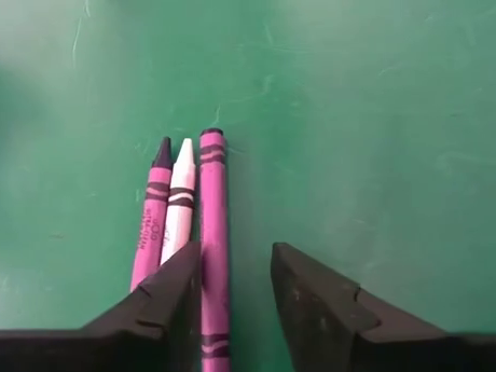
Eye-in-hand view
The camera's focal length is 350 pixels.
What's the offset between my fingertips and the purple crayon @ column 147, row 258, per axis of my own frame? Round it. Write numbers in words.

three centimetres to the left, then zero centimetres down, then zero centimetres forward

